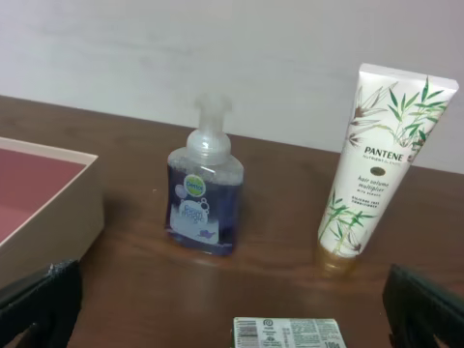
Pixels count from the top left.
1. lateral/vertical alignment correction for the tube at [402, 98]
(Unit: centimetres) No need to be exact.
14 right, 2 up
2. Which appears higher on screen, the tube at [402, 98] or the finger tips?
the tube at [402, 98]
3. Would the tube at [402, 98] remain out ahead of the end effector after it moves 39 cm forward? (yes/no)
no
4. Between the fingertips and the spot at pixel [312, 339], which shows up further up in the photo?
the fingertips
